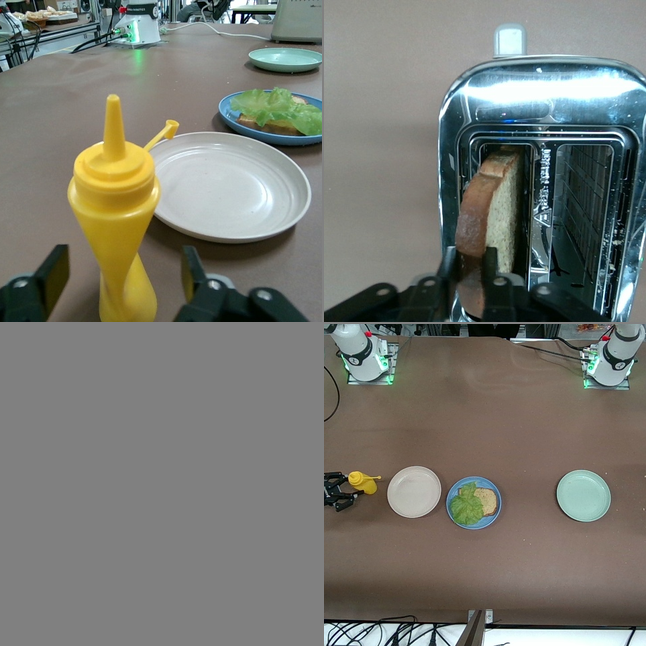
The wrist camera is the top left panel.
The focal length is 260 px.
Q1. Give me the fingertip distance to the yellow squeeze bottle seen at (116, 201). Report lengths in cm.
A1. 6.7

